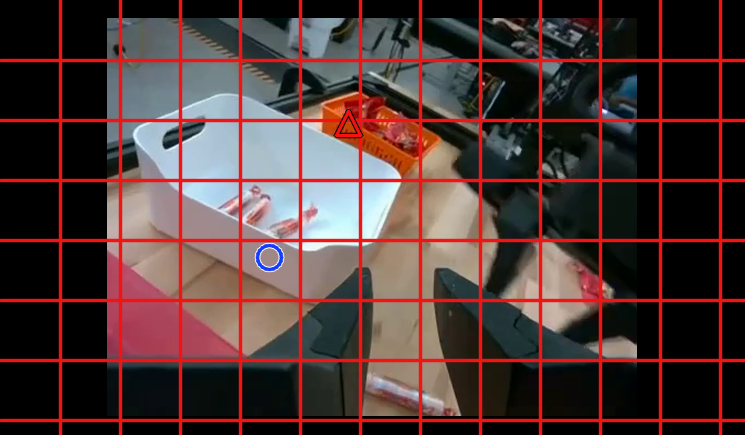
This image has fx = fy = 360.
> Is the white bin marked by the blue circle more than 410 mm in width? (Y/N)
N
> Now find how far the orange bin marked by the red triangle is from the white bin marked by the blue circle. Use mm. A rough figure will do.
251 mm
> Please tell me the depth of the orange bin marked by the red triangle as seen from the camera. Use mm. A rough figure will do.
466 mm
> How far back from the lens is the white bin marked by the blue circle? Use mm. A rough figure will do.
273 mm
